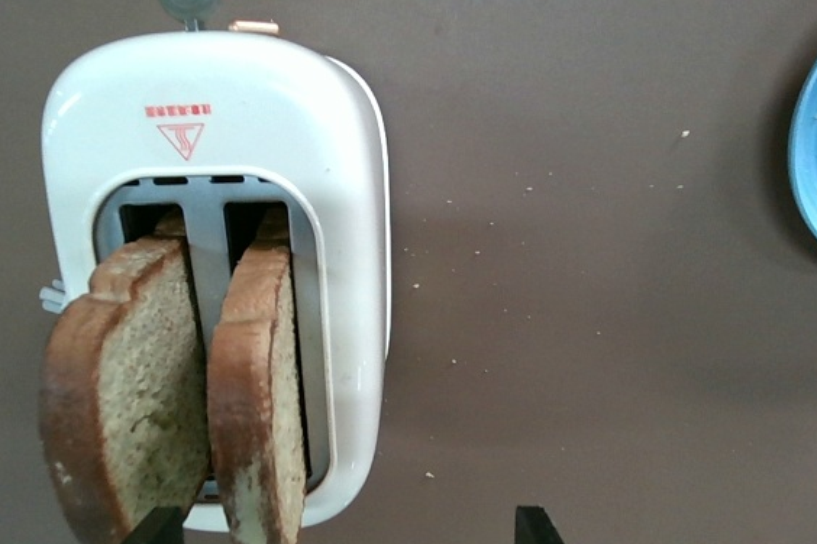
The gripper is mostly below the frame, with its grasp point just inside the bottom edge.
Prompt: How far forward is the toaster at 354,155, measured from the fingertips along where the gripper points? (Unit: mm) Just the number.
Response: 54

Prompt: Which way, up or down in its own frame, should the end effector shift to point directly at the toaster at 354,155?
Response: up

